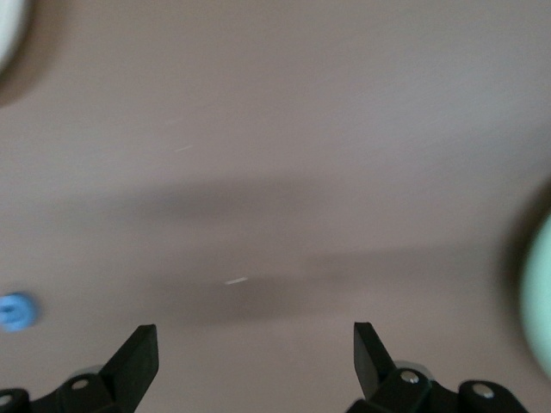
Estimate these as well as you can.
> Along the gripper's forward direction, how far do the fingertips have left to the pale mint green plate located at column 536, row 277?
0.061 metres.
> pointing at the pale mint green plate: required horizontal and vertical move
Right by 0.189 metres, then up by 0.005 metres.
